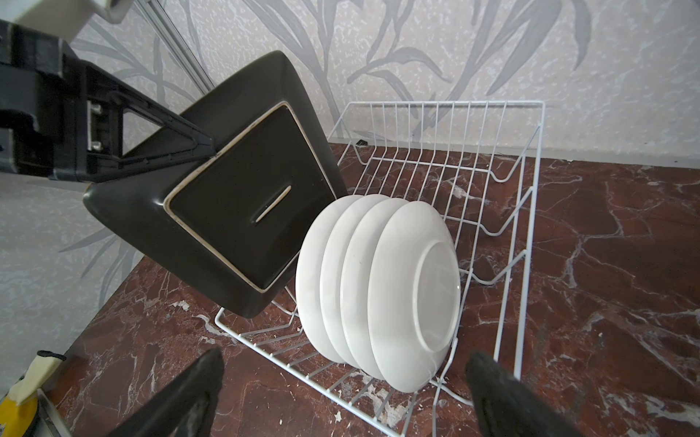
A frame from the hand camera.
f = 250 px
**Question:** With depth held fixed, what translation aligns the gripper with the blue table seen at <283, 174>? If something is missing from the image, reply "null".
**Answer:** null

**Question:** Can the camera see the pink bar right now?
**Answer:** No

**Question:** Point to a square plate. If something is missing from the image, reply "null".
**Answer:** <227, 197>

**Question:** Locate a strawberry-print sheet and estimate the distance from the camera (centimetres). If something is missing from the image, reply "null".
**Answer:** null

